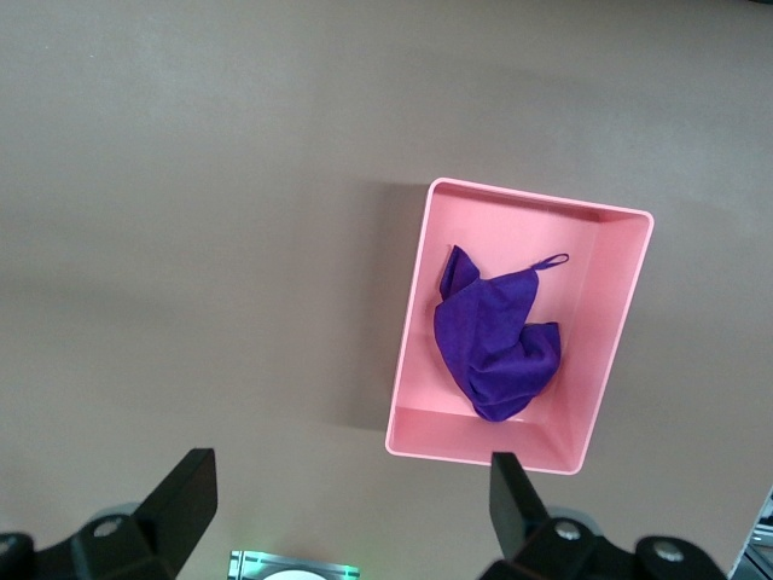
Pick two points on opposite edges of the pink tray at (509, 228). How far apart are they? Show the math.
Actual size ~ 24.8 cm
Opposite edges: (407, 313), (615, 349)
Size in the image = sqrt((615 - 407)**2 + (349 - 313)**2) = 211 px
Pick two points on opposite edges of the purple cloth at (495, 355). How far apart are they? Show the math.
Actual size ~ 19.2 cm
Opposite edges: (490, 419), (502, 276)
Size in the image = sqrt((502 - 490)**2 + (419 - 276)**2) = 144 px
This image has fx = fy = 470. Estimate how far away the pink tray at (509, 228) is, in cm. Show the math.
Distance from the camera = focal length * actual size / size in the image = 470 * 24.8 / 211 = 55.2 cm
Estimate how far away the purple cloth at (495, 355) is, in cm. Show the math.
Distance from the camera = focal length * actual size / size in the image = 470 * 19.2 / 144 = 62.7 cm
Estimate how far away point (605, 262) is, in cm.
56.2
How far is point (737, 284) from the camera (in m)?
0.610
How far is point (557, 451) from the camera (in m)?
0.597
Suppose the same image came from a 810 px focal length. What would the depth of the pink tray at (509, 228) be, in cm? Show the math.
Distance from the camera = focal length * actual size / size in the image = 810 * 24.8 / 211 = 95.2 cm
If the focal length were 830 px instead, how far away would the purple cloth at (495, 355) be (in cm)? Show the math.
Distance from the camera = focal length * actual size / size in the image = 830 * 19.2 / 144 = 110.7 cm
